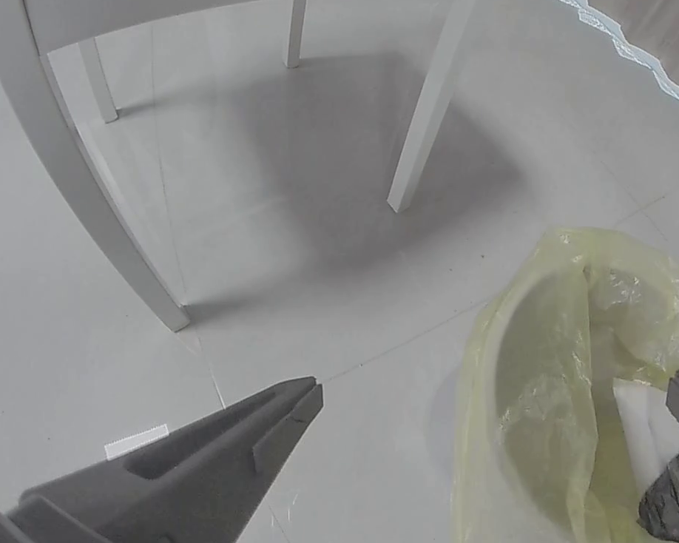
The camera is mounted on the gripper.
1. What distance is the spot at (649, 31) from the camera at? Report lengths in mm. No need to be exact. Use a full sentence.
The depth of the spot at (649, 31) is 866 mm.
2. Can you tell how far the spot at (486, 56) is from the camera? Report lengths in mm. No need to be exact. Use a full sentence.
From the look of it, the spot at (486, 56) is 785 mm from the camera.
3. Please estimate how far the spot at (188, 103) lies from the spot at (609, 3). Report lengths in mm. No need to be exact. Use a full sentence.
Measured point to point, the spot at (188, 103) and the spot at (609, 3) are 1480 mm apart.
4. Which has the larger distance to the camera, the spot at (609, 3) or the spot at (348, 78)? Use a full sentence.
When the spot at (609, 3) and the spot at (348, 78) are compared by camera distance, the farther is the spot at (609, 3).
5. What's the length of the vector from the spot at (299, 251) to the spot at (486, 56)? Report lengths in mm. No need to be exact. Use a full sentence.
A straight line from the spot at (299, 251) to the spot at (486, 56) would be 678 mm long.
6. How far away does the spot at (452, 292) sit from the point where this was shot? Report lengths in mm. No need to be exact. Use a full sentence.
The spot at (452, 292) is at a depth of 512 mm.
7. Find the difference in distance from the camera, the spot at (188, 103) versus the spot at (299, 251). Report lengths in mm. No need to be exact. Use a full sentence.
Compared with the spot at (299, 251), the spot at (188, 103) is farther from the lens by 96 mm.
